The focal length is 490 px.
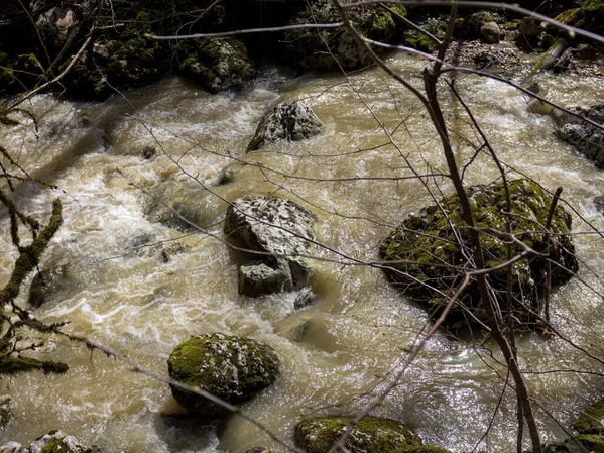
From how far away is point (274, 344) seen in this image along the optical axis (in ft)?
15.2

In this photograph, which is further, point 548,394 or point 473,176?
point 473,176

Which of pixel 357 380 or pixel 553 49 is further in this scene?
pixel 553 49

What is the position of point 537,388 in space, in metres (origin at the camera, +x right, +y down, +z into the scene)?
(1.91, 1.32, 4.00)

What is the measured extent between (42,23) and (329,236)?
8262 mm

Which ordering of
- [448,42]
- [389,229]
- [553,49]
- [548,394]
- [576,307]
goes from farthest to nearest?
[553,49] → [389,229] → [576,307] → [548,394] → [448,42]

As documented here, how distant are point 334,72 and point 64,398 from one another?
7.57 m

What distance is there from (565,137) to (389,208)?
3.07 m

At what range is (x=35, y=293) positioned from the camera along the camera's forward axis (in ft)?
17.7

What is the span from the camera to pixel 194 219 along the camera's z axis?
632 centimetres

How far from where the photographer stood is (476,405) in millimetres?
3957

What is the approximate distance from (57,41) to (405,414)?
9775 mm

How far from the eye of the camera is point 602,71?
8935 millimetres

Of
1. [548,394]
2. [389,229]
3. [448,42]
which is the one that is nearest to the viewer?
[448,42]

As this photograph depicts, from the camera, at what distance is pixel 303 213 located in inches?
232

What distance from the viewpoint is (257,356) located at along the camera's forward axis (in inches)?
166

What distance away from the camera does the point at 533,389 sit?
157 inches

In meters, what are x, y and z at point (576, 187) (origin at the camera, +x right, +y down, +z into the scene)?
(3.47, -0.50, 6.23)

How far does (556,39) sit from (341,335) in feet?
26.6

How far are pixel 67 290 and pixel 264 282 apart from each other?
2.24 m

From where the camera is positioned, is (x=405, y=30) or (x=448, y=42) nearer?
(x=448, y=42)

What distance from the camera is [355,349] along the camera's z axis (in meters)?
4.52

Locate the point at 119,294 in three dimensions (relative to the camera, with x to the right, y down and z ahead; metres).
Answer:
(-1.99, 0.74, 5.38)
